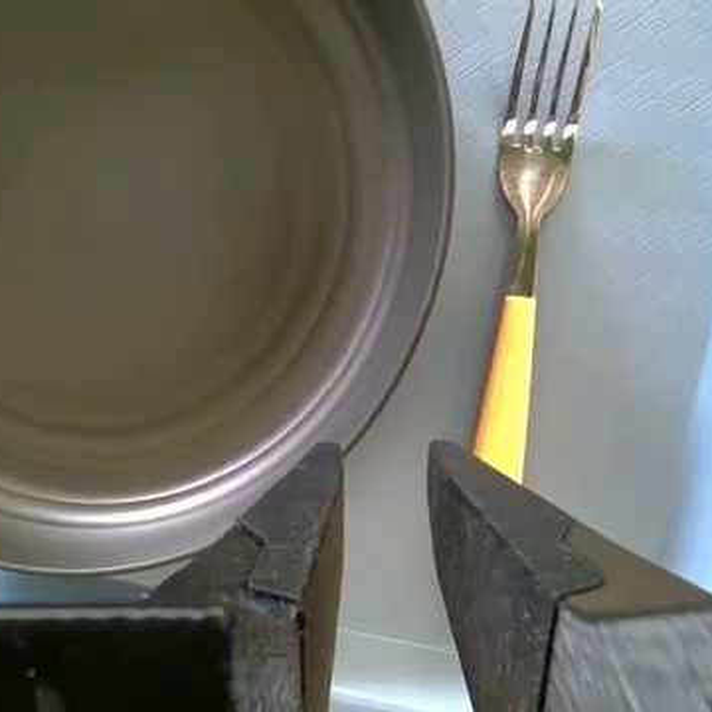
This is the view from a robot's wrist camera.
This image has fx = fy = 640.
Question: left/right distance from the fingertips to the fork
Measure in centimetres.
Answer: 5.9cm to the right

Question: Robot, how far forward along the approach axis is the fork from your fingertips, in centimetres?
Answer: around 13.2cm

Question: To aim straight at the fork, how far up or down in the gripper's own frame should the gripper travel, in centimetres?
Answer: 5.0cm up

